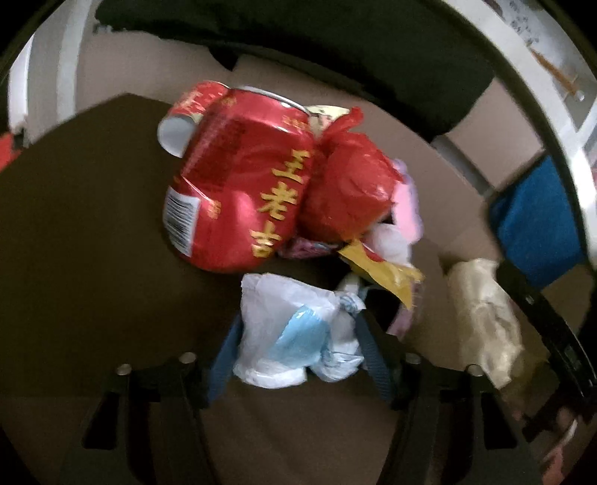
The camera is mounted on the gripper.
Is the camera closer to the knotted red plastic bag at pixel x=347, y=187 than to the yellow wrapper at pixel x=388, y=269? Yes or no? Yes.
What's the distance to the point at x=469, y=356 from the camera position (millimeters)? 225 mm.
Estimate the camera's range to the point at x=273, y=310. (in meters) 0.098 m.
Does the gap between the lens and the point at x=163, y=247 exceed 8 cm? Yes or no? Yes.
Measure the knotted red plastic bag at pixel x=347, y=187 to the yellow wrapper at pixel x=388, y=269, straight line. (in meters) 0.072 m.
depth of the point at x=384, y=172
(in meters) 0.130 m.
